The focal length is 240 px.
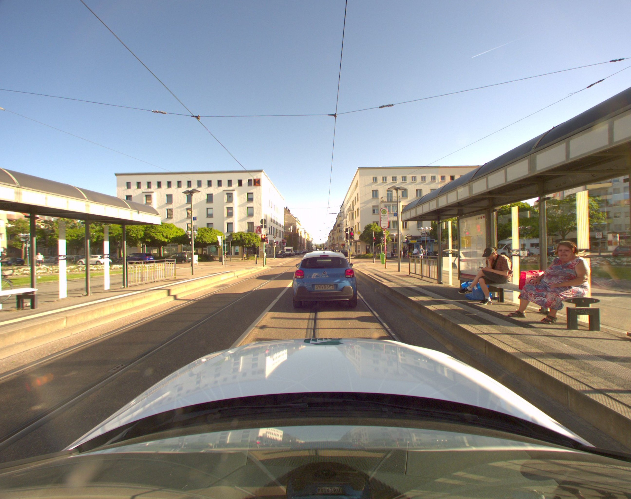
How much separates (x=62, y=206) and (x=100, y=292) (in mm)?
3648

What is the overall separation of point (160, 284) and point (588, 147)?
11.6 meters

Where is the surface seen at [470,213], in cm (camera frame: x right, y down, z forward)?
(426, -98, 669)

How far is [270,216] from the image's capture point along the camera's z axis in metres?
51.3

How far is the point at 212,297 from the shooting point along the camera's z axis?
315 inches

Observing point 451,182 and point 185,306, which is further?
point 185,306

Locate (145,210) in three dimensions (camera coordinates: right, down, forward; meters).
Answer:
(-5.79, -1.21, 7.82)

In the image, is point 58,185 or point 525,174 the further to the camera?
point 58,185

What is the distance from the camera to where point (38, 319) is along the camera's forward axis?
4378 mm

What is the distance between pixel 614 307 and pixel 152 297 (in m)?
11.5

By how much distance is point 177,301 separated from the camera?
7367mm

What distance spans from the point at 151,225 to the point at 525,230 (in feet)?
152

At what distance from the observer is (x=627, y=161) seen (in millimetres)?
3180

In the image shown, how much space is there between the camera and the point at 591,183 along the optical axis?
3.73 m

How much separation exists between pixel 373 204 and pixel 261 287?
41.8m

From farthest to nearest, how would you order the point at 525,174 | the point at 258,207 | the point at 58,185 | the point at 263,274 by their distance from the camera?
the point at 258,207 → the point at 263,274 → the point at 58,185 → the point at 525,174

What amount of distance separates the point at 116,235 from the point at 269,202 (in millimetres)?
28637

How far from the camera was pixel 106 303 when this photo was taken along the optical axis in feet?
18.6

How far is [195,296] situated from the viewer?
26.9ft

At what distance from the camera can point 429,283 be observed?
825cm

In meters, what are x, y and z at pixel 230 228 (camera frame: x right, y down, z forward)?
(-18.63, -4.01, 49.08)

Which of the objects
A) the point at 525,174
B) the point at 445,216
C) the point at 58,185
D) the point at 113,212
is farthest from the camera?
the point at 445,216
